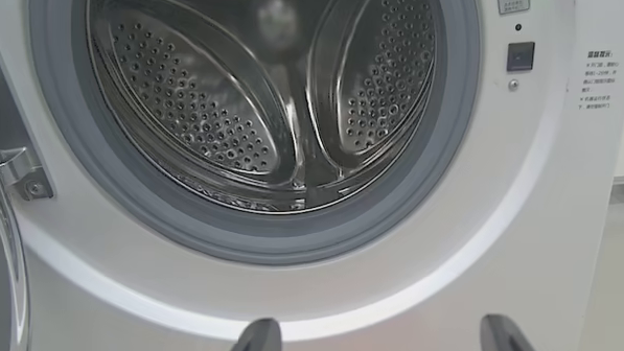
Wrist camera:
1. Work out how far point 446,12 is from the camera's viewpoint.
15.1 in
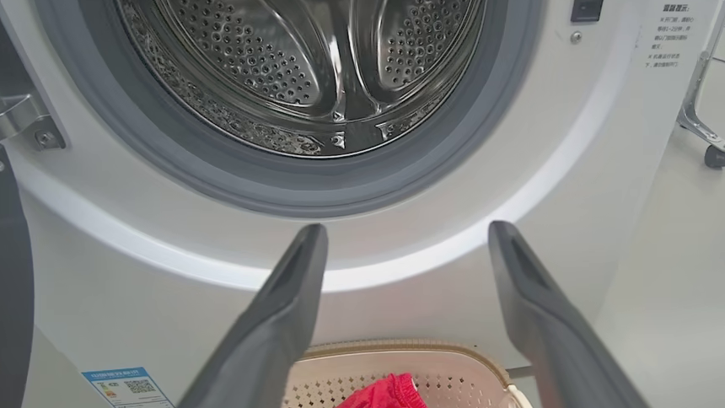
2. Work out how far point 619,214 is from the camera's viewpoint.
13.9 in
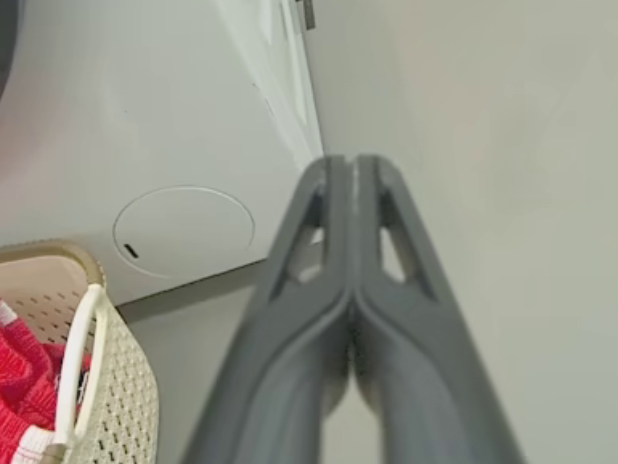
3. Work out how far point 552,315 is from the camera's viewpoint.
22.0 in
